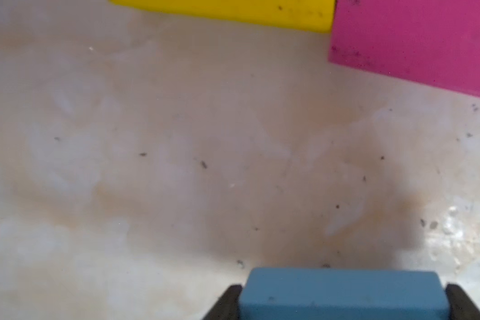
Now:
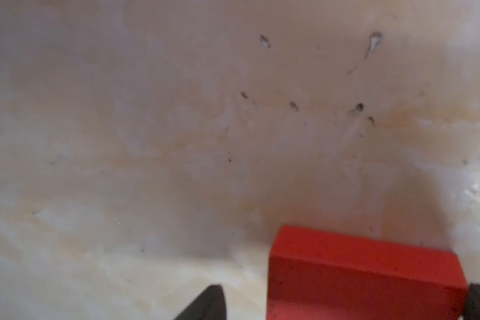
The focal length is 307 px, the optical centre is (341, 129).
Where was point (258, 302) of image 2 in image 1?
out of view
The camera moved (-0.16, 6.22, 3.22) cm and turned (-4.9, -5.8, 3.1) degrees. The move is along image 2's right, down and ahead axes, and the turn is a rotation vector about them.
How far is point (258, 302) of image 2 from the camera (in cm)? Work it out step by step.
Match in image 1: out of view, so can't triangulate
Depth by eye ≈ 11.8 cm
